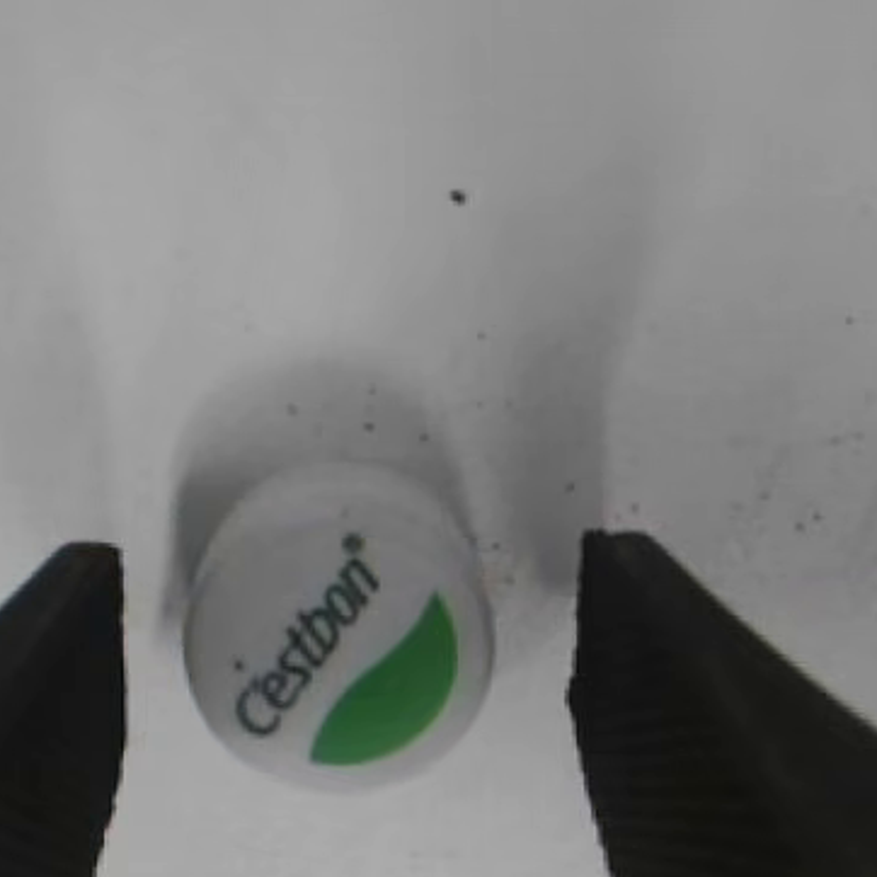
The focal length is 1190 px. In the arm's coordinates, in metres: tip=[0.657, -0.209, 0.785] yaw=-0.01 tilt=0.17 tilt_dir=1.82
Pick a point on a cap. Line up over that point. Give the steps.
Cap: at (342, 657)
Where the gripper would land: (355, 627)
Gap right in the image ≈ -0.001 m
Gap up in the image ≈ 0.002 m
Image right, in the arm's axes = (cos(yaw), sin(yaw)) = (cos(-0.01), sin(-0.01)) = (1.000, -0.010)
Image up, in the arm's axes = (-sin(yaw), cos(yaw)) = (0.010, 1.000)
Move = gap right × image right + gap up × image up = -0.001 × (1.000, -0.010) + 0.002 × (0.010, 1.000) = (-0.001, 0.002) m
New position = tip + move = (0.657, -0.209) + (-0.001, 0.002) = (0.656, -0.207) m
Distance to move = √((-0.001)² + 0.002²) = 0.002 m
Lined up before moving (within 0.02 m)? 0.002 < 0.02, so yes
